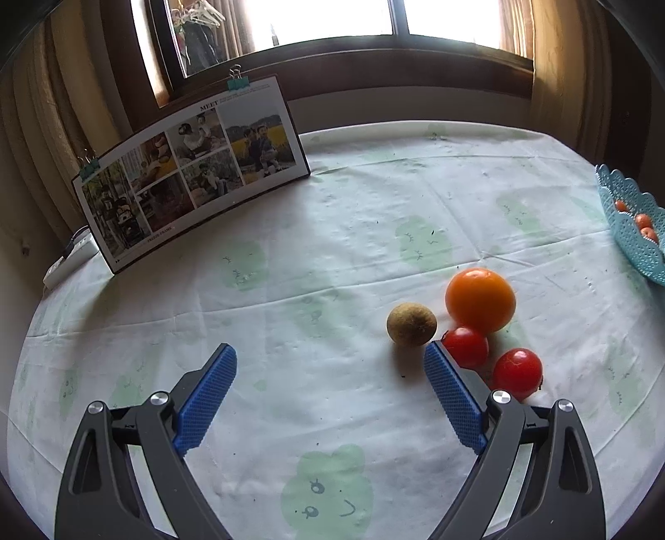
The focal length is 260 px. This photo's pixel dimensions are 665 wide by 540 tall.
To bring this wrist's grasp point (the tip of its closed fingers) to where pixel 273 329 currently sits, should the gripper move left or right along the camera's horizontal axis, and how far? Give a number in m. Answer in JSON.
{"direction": "left", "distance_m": 0.037}

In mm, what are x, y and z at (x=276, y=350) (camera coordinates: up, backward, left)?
(-48, -153, 33)

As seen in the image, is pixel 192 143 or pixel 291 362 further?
pixel 192 143

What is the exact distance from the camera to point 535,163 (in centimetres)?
27.5

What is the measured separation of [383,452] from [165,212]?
1.028 feet

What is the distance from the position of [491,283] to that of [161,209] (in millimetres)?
327

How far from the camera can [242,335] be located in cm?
16.4

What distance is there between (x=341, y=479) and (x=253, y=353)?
9.4 centimetres

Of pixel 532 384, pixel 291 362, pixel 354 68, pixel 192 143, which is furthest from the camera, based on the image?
pixel 354 68

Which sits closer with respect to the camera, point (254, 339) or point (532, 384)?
point (532, 384)

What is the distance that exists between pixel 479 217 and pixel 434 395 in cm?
17.1

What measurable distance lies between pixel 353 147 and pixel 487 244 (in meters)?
0.25

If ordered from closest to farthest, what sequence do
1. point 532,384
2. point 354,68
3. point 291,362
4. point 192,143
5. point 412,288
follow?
point 532,384 → point 291,362 → point 412,288 → point 192,143 → point 354,68

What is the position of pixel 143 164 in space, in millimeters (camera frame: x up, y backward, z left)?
(128, -218, 216)

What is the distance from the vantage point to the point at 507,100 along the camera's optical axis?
535mm

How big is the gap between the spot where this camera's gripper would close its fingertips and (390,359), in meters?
0.04

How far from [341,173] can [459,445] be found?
0.30 metres

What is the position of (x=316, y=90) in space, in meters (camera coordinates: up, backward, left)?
(0.474, -0.535, 0.034)

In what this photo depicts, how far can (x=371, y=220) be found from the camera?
8.89 inches

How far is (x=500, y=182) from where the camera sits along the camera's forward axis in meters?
0.24

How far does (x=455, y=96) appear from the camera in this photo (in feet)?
1.79

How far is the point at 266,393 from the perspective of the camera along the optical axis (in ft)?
0.44

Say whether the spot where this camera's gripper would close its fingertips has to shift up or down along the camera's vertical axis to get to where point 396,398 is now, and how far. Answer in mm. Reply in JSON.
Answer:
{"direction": "down", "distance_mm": 31}

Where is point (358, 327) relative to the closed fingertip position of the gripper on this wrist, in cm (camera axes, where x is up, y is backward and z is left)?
(0.2, -2.5, -1.8)

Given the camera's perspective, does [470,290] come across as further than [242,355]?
No

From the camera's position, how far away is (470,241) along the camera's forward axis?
0.619ft

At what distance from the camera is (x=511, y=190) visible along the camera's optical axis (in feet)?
0.76
